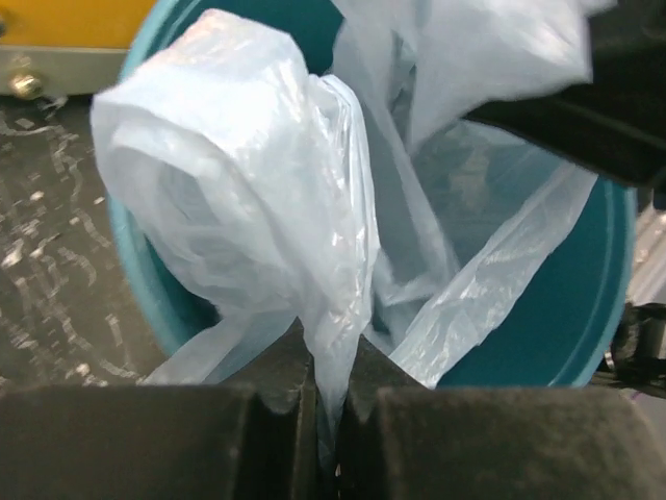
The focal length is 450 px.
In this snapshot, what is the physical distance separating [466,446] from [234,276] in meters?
0.113

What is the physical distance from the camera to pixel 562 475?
0.029m

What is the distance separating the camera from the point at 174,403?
33 mm

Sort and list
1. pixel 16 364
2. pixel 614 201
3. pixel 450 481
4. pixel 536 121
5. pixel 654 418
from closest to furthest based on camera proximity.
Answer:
pixel 450 481, pixel 536 121, pixel 614 201, pixel 16 364, pixel 654 418

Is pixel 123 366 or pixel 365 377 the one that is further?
pixel 123 366

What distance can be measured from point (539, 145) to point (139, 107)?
0.412 feet

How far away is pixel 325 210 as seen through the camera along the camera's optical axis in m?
0.116

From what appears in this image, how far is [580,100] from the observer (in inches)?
5.22

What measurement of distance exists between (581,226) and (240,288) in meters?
0.197

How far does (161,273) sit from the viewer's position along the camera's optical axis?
0.161 metres

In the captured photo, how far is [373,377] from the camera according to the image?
0.082 metres

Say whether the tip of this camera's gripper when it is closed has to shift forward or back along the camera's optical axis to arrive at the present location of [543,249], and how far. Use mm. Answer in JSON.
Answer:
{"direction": "forward", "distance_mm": 47}

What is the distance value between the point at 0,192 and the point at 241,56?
1.185 feet

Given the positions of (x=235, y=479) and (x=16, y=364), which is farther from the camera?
(x=16, y=364)

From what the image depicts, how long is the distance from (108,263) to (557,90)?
0.378 metres

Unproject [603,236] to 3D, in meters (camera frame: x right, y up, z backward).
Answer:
(0.142, 0.007, -0.235)

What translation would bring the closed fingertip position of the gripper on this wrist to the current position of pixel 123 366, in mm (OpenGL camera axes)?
(-181, -82, -241)

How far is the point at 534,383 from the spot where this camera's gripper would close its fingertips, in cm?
12.8

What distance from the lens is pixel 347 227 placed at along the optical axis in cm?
11.9

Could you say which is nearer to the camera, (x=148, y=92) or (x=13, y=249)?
(x=148, y=92)

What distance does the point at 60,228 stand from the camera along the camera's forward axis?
1.272 ft

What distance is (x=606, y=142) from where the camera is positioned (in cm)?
14.1

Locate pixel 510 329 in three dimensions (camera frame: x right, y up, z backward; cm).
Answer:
(9.9, -4.4, -24.9)

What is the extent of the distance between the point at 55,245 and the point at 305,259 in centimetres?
35.8

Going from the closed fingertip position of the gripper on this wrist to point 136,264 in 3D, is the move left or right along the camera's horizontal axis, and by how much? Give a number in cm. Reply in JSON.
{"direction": "left", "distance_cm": 6.5}

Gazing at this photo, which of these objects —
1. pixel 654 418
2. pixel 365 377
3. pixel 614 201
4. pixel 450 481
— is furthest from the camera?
pixel 654 418

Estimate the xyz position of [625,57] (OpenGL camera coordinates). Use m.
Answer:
(0.072, 0.047, -0.110)
